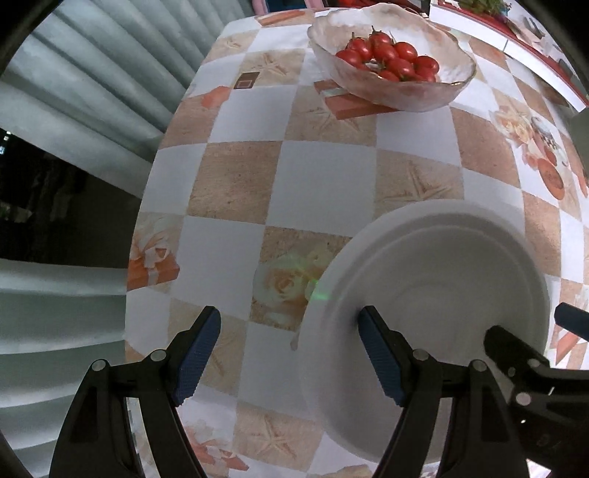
Say whether point x=139, y=296 sits closer to the lens than the table at x=323, y=191 does. Reply YES or NO. -> NO.
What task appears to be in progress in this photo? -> A gripper appears to be handling or positioning a white dish on a table.
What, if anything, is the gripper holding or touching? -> Apparently the white round dish
Distance of the white plate at x=442, y=295 from the lens? No need to be exact. Tell me briefly. -> I'd estimate 4 in.
How far is it from point x=139, y=103 over to point x=302, y=211? No need to be exact. Tell me briefly. -> 22 in or so.
The table at x=323, y=191 is how far from the white plate at x=442, y=295? No need to be exact. Tell me briefly. -> They're about 4 in apart.
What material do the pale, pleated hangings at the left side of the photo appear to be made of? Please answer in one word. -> Fabric
